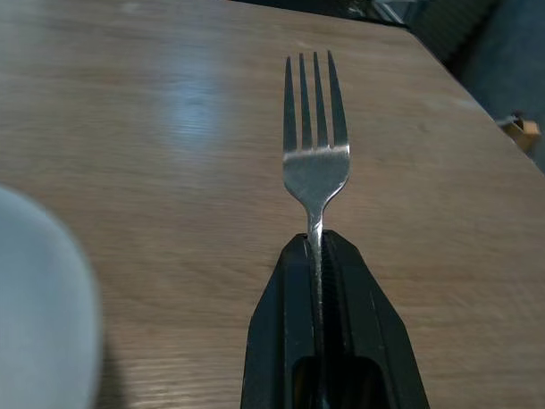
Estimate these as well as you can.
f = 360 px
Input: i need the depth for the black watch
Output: I can't spot any black watch.
